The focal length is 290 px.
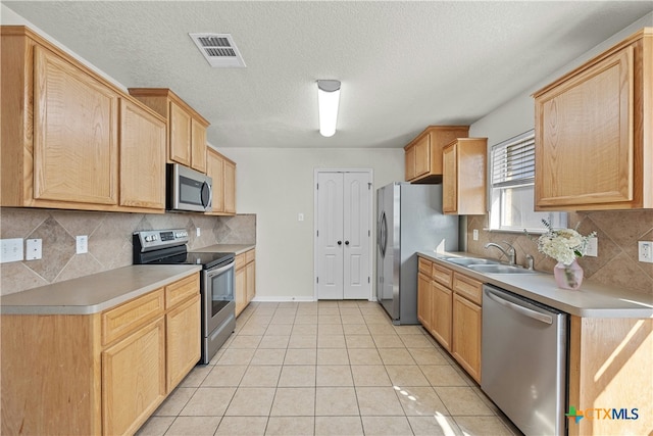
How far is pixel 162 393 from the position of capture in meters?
1.91

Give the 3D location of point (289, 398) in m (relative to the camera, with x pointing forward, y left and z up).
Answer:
(2.11, 0.27, -1.31)

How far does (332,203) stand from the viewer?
464 cm

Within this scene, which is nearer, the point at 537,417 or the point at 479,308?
the point at 537,417

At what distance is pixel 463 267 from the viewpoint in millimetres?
2428

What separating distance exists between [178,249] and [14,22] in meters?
2.12

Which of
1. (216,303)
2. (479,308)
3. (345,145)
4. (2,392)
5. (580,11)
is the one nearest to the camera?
(2,392)

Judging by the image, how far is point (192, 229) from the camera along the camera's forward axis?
3.70 metres

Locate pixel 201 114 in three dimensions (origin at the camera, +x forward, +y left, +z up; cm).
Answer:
(313, 135, 111)

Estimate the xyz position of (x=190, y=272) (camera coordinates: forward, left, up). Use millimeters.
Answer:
(2295, 1076, -427)

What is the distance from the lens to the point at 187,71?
7.25 feet

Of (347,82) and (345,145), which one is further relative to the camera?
(345,145)

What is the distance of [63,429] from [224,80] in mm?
2354

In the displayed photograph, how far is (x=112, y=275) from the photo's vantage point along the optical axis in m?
2.05

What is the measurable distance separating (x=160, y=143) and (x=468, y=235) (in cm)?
337

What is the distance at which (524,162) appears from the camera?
263cm

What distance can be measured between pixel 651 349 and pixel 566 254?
1.70 ft

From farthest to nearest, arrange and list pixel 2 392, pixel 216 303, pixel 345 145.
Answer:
1. pixel 345 145
2. pixel 216 303
3. pixel 2 392

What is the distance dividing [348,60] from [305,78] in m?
0.41

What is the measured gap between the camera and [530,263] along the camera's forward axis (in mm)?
2400

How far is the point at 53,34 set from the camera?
1.75 m

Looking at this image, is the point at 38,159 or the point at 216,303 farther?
the point at 216,303

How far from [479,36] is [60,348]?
2790 millimetres
